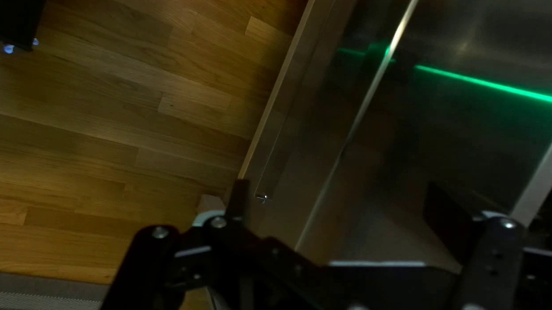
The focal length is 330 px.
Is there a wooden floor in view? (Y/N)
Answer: Y.
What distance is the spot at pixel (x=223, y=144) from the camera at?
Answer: About 1003 millimeters.
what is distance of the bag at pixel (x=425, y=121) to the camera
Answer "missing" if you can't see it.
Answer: missing
